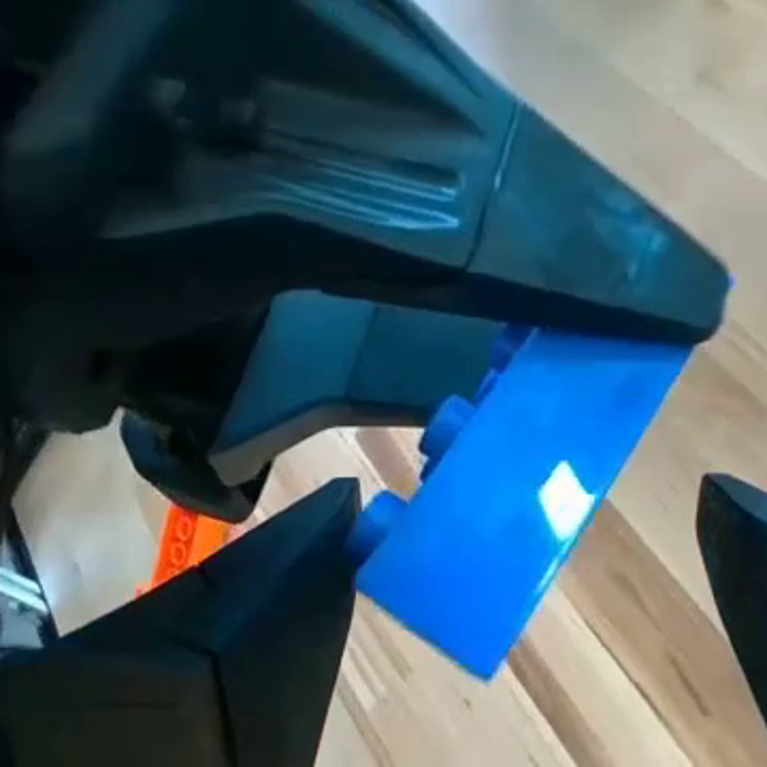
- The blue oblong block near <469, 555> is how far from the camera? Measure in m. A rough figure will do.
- 0.08 m
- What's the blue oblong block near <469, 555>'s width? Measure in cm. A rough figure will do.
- 2 cm
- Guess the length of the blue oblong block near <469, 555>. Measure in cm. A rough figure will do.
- 4 cm
